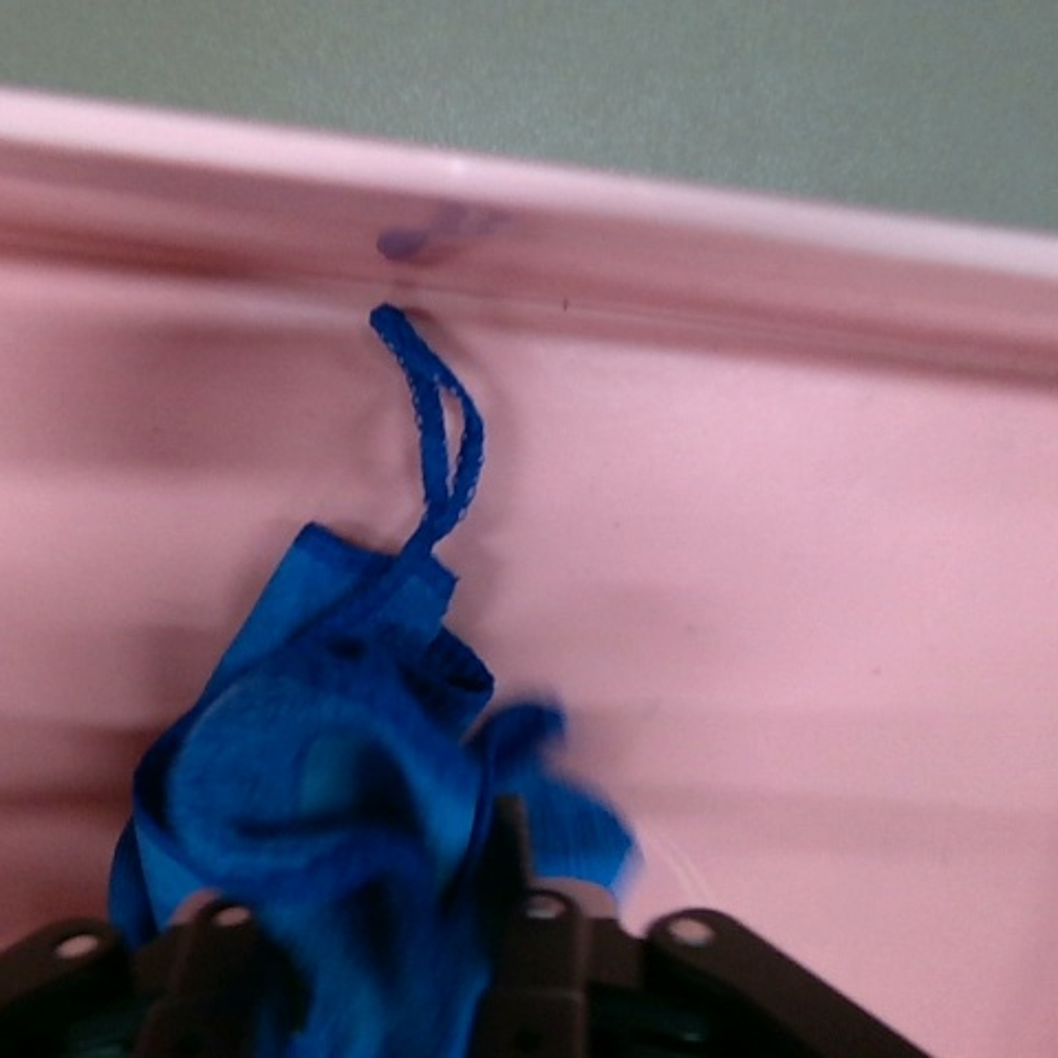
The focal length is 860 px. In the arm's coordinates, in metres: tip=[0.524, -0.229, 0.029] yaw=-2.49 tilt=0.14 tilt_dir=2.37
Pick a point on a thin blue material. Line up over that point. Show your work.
Thin blue material: pixel (338, 816)
Where the gripper would land: (407, 842)
Offset right in the image ≈ -0.012 m
Offset up in the image ≈ 0.010 m
Image right, in the arm's axes = (cos(yaw), sin(yaw)) = (cos(-2.49), sin(-2.49)) = (-0.795, -0.606)
Image up, in the arm's axes = (-sin(yaw), cos(yaw)) = (0.606, -0.795)
Move = offset right × image right + offset up × image up = -0.012 × (-0.795, -0.606) + 0.010 × (0.606, -0.795) = (0.016, -0.001) m
Target = tip + move = (0.524, -0.229) + (0.016, -0.001) = (0.540, -0.230) m
Distance to move = √(0.016² + (-0.001)²) = 0.016 m
Lined up already (within 0.02 m)? 0.016 < 0.02, so yes
